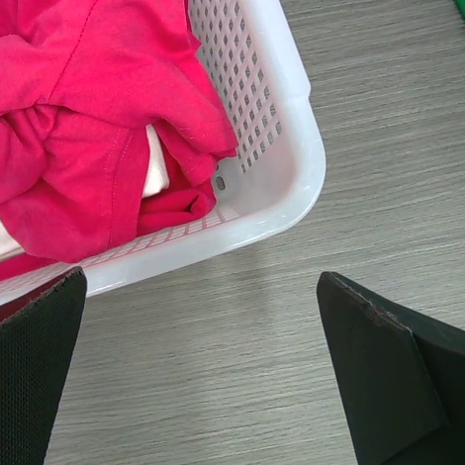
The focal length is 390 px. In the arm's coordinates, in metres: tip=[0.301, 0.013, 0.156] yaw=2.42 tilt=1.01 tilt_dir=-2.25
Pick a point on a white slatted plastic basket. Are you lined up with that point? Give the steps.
White slatted plastic basket: at (242, 71)
Spot straight below the gripper: (219, 279)
Offset right in the picture ≈ 0.017 m
Offset up in the picture ≈ 0.111 m
Picture right, in the arm's axes = (cos(yaw), sin(yaw)) = (cos(2.42), sin(2.42)) = (-0.751, 0.661)
Picture up, in the arm's axes = (-sin(yaw), cos(yaw)) = (-0.661, -0.751)
Move = offset right × picture right + offset up × picture up = 0.017 × (-0.751, 0.661) + 0.111 × (-0.661, -0.751) = (-0.086, -0.072) m
New position = tip + move = (0.301, 0.013) + (-0.086, -0.072) = (0.215, -0.059) m
Distance to move = √((-0.086)² + (-0.072)²) = 0.112 m
Lined up (within 0.02 m)? 0.112 ≥ 0.02, so no
